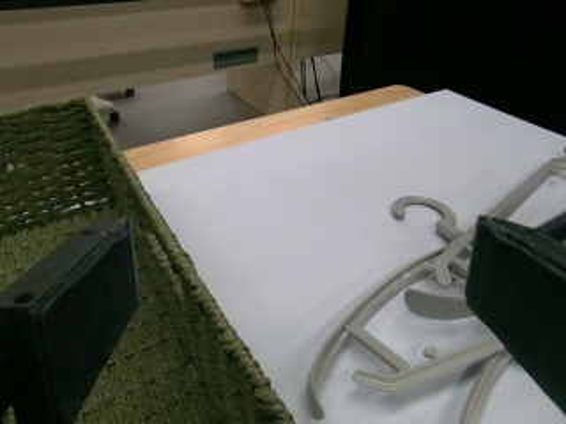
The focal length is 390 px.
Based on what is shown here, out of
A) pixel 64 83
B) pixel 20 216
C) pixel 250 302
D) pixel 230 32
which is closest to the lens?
pixel 250 302

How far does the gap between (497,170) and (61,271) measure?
1.776ft

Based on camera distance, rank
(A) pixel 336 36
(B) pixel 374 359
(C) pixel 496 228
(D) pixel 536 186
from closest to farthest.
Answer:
(C) pixel 496 228 → (B) pixel 374 359 → (D) pixel 536 186 → (A) pixel 336 36

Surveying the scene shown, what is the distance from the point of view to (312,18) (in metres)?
1.629

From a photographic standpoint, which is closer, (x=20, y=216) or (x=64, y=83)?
(x=20, y=216)

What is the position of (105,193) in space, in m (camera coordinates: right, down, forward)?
(-0.183, -0.019, 0.385)

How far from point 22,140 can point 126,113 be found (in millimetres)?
1726

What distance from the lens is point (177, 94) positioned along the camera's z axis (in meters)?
2.104

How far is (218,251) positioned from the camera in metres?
0.355

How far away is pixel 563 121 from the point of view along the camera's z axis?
0.956m

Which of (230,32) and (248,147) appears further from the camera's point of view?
(230,32)

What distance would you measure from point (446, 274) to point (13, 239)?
1.287ft

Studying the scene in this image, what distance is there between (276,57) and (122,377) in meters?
1.614

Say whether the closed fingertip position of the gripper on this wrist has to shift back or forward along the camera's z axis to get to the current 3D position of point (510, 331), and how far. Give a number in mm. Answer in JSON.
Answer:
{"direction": "back", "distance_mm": 29}

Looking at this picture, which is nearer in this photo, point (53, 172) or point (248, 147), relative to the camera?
point (53, 172)

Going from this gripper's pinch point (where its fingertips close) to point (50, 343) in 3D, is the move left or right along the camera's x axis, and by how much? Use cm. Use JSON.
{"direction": "left", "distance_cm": 4.0}

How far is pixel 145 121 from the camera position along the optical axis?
6.009 feet

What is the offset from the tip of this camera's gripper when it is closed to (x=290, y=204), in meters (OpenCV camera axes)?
(0.005, -0.016, 0.305)

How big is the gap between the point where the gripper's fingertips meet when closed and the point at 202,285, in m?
0.072

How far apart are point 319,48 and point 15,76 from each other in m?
1.200

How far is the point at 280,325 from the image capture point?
0.974ft

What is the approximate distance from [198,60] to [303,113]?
1011mm

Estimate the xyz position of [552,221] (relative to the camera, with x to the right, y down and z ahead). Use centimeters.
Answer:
(20.3, 0.7, 29.8)

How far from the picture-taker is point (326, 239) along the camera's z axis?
0.379 metres

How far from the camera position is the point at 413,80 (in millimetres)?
1346

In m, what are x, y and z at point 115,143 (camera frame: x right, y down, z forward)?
(-0.119, -0.049, 0.266)

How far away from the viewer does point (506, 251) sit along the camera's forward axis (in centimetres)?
8.5
